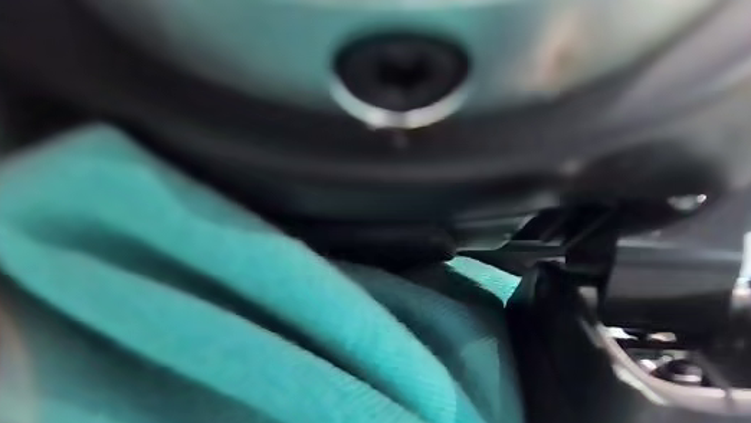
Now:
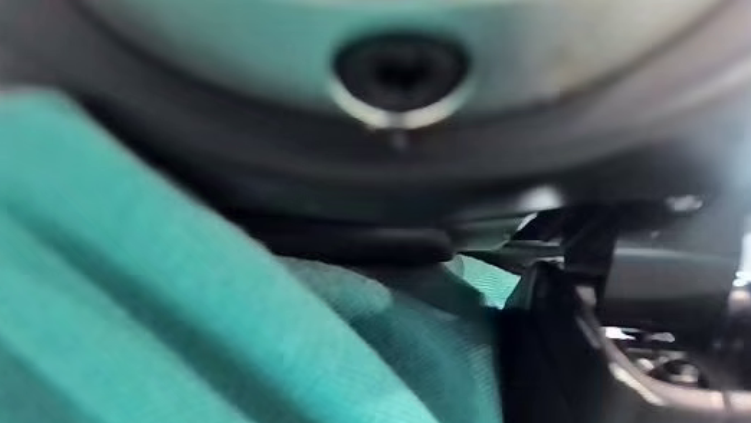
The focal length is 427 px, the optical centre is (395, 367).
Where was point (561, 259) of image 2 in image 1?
on the gripper
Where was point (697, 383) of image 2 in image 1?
on the gripper
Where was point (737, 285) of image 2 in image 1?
on the gripper
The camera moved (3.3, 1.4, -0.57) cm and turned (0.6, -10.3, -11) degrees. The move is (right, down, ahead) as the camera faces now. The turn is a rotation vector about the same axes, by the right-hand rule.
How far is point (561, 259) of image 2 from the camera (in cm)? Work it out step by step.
In image 1: it moves with the camera, so can't triangulate
Depth ≈ 6.5 cm
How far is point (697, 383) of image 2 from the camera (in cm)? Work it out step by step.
In image 1: it moves with the camera, so can't triangulate
Depth ≈ 5.1 cm
